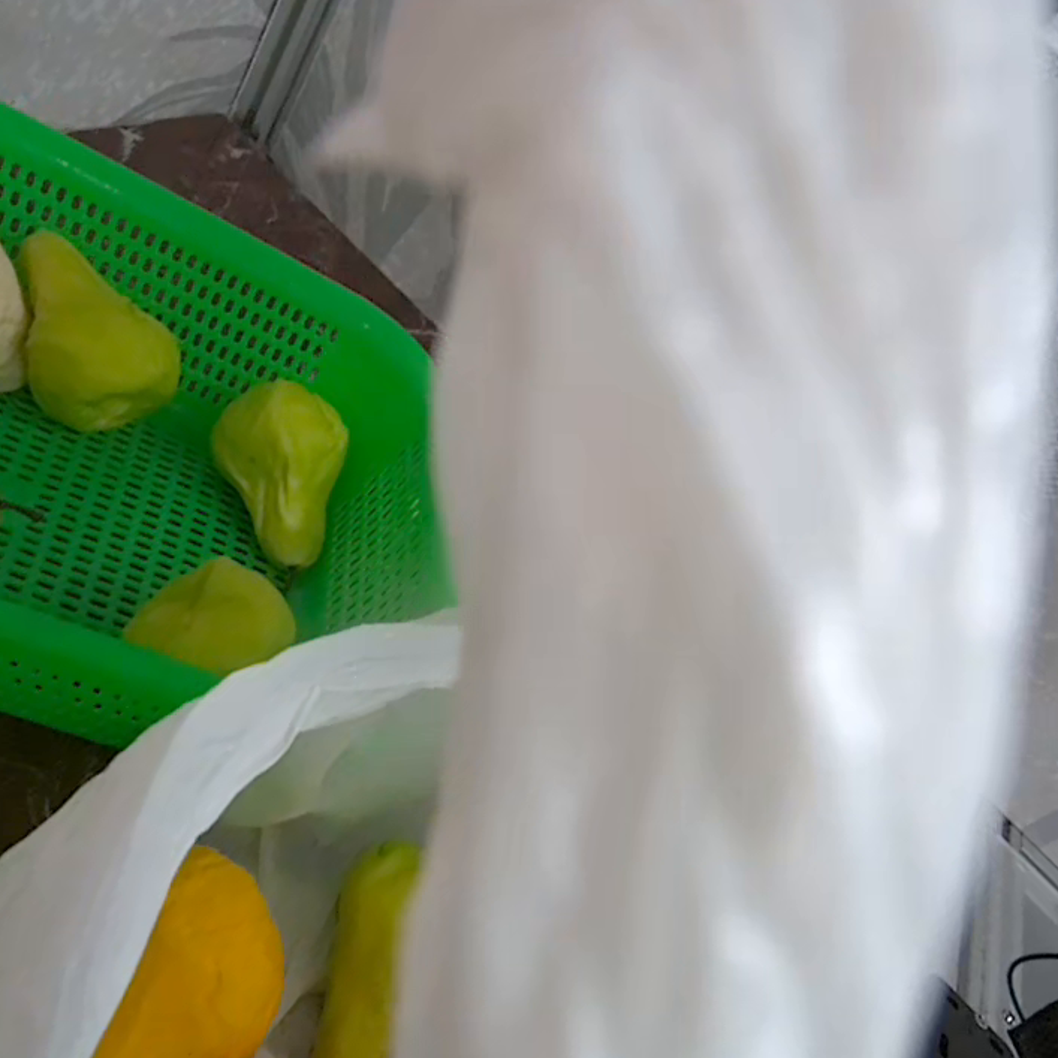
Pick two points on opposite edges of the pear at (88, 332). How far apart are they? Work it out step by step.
True span ≈ 5.9 cm
Endpoints: (33, 395), (120, 296)
Apparent span = √((120 − 33)² + (395 − 296)²) = 132 px
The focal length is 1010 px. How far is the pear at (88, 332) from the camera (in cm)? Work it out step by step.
Distance = focal length × true span ÷ apparent span = 1010 × 5.9 ÷ 132 = 45.1 cm
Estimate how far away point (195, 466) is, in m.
0.533
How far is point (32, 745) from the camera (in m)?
0.401
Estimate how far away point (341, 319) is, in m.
0.538
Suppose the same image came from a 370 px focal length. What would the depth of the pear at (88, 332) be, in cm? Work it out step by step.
Distance = focal length × true span ÷ apparent span = 370 × 5.9 ÷ 132 = 16.5 cm
